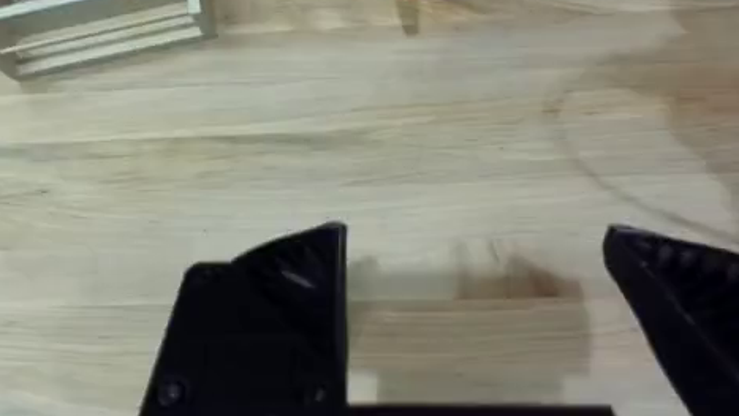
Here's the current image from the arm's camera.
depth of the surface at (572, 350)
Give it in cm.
42.5 cm

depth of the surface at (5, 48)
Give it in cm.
47.6 cm

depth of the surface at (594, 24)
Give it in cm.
48.0 cm

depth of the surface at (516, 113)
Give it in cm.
46.6 cm

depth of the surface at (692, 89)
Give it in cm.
46.3 cm

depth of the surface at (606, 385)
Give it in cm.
41.8 cm

